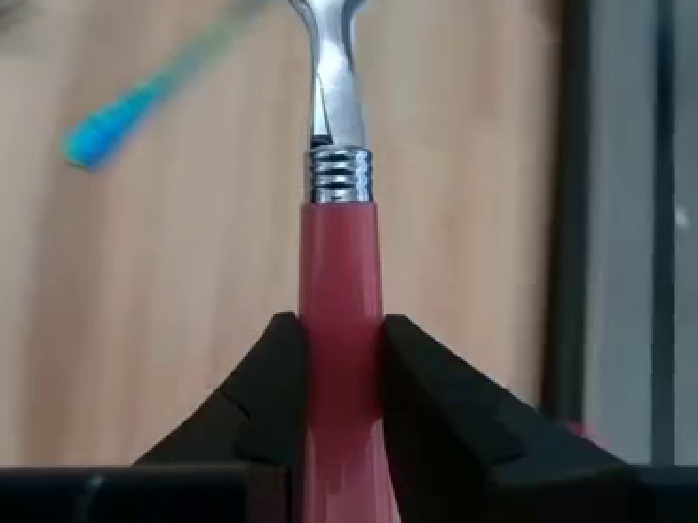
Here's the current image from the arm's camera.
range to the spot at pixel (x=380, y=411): 0.102 m
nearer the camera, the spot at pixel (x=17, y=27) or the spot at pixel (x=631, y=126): the spot at pixel (x=17, y=27)
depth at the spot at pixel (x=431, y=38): 0.353 m
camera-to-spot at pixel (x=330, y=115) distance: 0.104 m
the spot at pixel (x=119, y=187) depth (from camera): 0.276 m
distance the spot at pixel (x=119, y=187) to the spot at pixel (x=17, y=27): 0.087 m
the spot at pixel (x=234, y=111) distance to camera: 0.302 m
